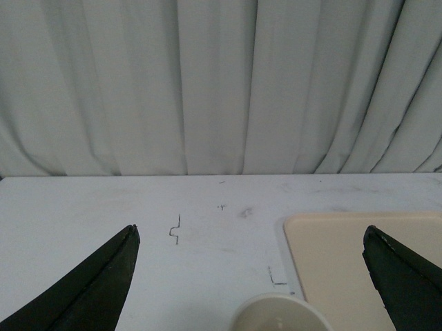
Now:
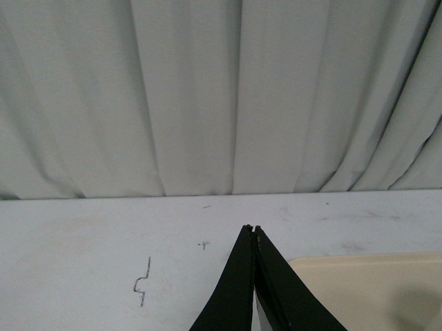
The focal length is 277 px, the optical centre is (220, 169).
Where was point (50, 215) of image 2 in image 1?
[94, 187]
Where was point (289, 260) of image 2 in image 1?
[289, 216]
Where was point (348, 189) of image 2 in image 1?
[337, 172]
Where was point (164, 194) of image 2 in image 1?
[187, 173]
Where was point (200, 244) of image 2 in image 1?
[219, 206]
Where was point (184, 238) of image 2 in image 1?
[206, 202]
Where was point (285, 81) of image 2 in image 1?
[286, 79]
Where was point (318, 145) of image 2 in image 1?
[311, 131]
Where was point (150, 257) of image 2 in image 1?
[179, 214]
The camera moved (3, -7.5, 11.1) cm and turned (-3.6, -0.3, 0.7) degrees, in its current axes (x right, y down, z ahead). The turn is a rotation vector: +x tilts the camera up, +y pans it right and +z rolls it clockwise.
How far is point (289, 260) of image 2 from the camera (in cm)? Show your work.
Same point in image 1: (289, 216)
Lens distortion: small
Corrected for the turn = (289, 216) rotated by (3.6, 0.3, -0.7) degrees = (290, 197)
Shift in y = 197 - 260 = -63 px
Pixels from centre = 197 - 169 = 28 px
Depth = (focal length × move down - pixels from centre × move ahead) / shift = (277 × (-7.5) - 28 × 11.1) / (-63) = (-2077.5 - 310.8) / (-63) = -2388.3 / (-63) = 37.9 cm
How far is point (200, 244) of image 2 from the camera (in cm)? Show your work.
Same point in image 1: (219, 206)
Lens distortion: small
Corrected for the turn = (219, 206) rotated by (3.6, 0.3, -0.7) degrees = (221, 188)
Shift in y = 188 - 244 = -56 px
Pixels from centre = 188 - 169 = 19 px
Depth = (focal length × move down - pixels from centre × move ahead) / shift = (277 × (-7.5) - 19 × 11.1) / (-56) = (-2077.5 - 210.9) / (-56) = -2288.4 / (-56) = 40.9 cm
